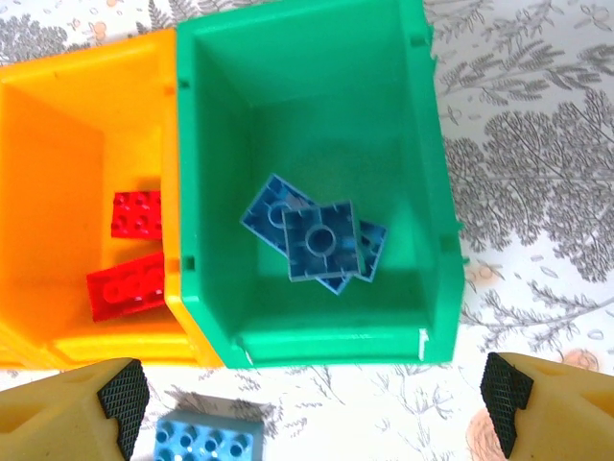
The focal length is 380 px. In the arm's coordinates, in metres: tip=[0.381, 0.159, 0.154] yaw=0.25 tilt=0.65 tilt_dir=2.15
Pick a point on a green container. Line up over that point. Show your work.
Green container: at (318, 346)
Going straight down, the gripper lands at: (358, 334)
Gap right in the picture ≈ -0.021 m
Gap up in the picture ≈ -0.006 m
Picture right, in the arm's axes = (cos(yaw), sin(yaw)) = (cos(0.25), sin(0.25)) = (0.969, 0.247)
Picture up, in the arm's axes = (-sin(yaw), cos(yaw)) = (-0.247, 0.969)
Move = gap right · picture right + gap up · picture up = -0.021 · (0.969, 0.247) + (-0.006) · (-0.247, 0.969) = (-0.019, -0.011) m
Goal = tip + move = (0.381, 0.159) + (-0.019, -0.011) = (0.362, 0.148) m
Distance to move = √((-0.019)² + (-0.011)²) = 0.022 m
Lined up before moving (within 0.02 m)? 0.022 ≥ 0.02, so no
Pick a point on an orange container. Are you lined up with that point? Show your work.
Orange container: at (58, 115)
Going straight down, the gripper lands at: (358, 334)
Gap right in the picture ≈ -0.190 m
Gap up in the picture ≈ 0.138 m
Picture right, in the arm's axes = (cos(yaw), sin(yaw)) = (cos(0.25), sin(0.25)) = (0.969, 0.247)
Picture up, in the arm's axes = (-sin(yaw), cos(yaw)) = (-0.247, 0.969)
Move = gap right · picture right + gap up · picture up = -0.190 · (0.969, 0.247) + 0.138 · (-0.247, 0.969) = (-0.218, 0.087) m
Goal = tip + move = (0.381, 0.159) + (-0.218, 0.087) = (0.163, 0.246) m
Distance to move = √((-0.218)² + 0.087²) = 0.235 m
Lined up (within 0.02 m)? 0.235 ≥ 0.02, so no
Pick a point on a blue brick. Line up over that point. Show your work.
Blue brick: at (206, 440)
Going straight down, the gripper lands at: (358, 334)
Gap right in the picture ≈ -0.092 m
Gap up in the picture ≈ -0.062 m
Picture right, in the arm's axes = (cos(yaw), sin(yaw)) = (cos(0.25), sin(0.25)) = (0.969, 0.247)
Picture up, in the arm's axes = (-sin(yaw), cos(yaw)) = (-0.247, 0.969)
Move = gap right · picture right + gap up · picture up = -0.092 · (0.969, 0.247) + (-0.062) · (-0.247, 0.969) = (-0.074, -0.083) m
Goal = tip + move = (0.381, 0.159) + (-0.074, -0.083) = (0.307, 0.076) m
Distance to move = √((-0.074)² + (-0.083)²) = 0.111 m
Lined up before moving (within 0.02 m)? 0.111 ≥ 0.02, so no
